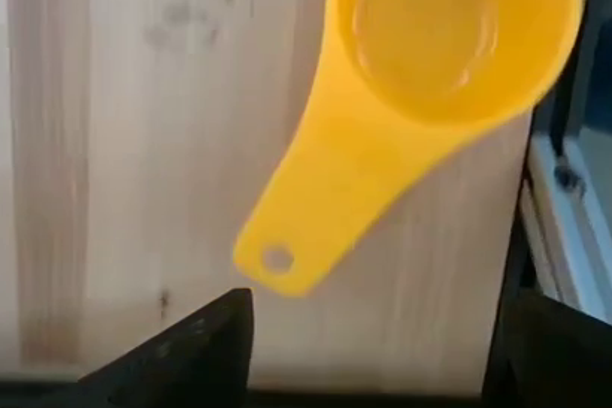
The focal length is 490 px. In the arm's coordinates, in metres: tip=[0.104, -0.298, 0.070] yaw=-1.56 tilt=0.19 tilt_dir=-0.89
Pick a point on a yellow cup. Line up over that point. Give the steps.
Yellow cup: at (453, 24)
Going straight down, the gripper lands at: (344, 254)
Offset right in the picture ~ 0.040 m
Offset up in the picture ~ 0.072 m
Picture right, in the arm's axes = (cos(yaw), sin(yaw)) = (cos(-1.56), sin(-1.56)) = (0.011, -1.000)
Picture up, in the arm's axes = (-sin(yaw), cos(yaw)) = (1.000, 0.011)
Move = offset right * picture right + offset up * picture up = 0.040 * (0.011, -1.000) + 0.072 * (1.000, 0.011) = (0.072, -0.039) m
New position = tip + move = (0.104, -0.298) + (0.072, -0.039) = (0.176, -0.337) m
Distance to move = sqrt(0.072**2 + (-0.039)**2) = 0.082 m
Already lined up (within 0.02 m)? 0.082 >= 0.02, so no
